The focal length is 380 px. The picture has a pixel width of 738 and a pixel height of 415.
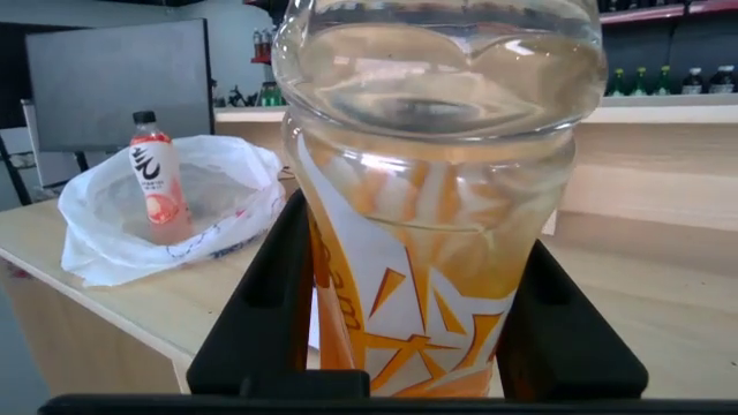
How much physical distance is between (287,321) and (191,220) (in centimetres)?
66.1

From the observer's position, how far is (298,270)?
90mm

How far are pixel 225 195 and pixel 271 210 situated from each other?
18.2cm

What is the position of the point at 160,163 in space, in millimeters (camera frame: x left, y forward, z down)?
(315, 579, -70)

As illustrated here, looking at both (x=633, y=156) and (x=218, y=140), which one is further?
(x=218, y=140)

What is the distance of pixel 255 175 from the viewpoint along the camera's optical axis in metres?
0.681

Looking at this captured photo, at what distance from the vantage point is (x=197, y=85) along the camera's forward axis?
84.2cm

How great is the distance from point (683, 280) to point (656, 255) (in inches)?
2.22

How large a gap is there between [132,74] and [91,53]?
125 mm

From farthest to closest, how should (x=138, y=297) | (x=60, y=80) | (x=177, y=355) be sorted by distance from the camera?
(x=60, y=80) → (x=138, y=297) → (x=177, y=355)

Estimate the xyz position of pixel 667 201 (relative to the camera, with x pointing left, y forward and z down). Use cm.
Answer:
(-40.8, 51.2, -1.1)

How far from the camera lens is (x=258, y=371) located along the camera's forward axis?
66 mm

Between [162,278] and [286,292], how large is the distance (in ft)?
1.653

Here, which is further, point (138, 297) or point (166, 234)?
point (166, 234)

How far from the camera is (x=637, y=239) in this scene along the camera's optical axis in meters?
0.496

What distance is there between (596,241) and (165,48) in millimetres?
926

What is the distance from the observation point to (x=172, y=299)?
460 mm

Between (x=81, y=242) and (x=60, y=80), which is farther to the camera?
(x=60, y=80)

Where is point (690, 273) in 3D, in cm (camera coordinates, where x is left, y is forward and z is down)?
(-35.5, 41.5, 7.1)

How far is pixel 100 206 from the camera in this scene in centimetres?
59.6

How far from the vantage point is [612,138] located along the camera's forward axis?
1.701 ft

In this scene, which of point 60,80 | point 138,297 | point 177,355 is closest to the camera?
point 177,355

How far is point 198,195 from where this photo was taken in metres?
0.717
